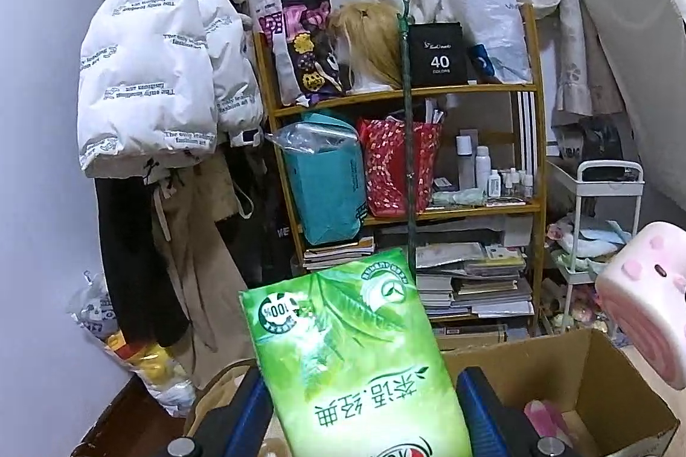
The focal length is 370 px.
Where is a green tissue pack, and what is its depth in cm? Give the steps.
Location: (355, 384)
Edges: (275, 415), (439, 352)
Span in pixels = sqrt((439 - 275)**2 + (415 - 352)**2) = 176 px
True span ~ 4.9 cm
Depth = focal length * true span / span in pixels = 370 * 4.9 / 176 = 10.3 cm
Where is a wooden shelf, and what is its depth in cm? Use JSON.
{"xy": [482, 89], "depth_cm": 78.4}
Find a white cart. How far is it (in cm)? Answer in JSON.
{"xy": [607, 221], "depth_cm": 92.4}
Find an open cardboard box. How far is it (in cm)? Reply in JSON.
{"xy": [631, 391], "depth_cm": 23.8}
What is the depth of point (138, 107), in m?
0.504
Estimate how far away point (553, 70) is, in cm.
94.5
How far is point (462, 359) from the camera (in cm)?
30.7
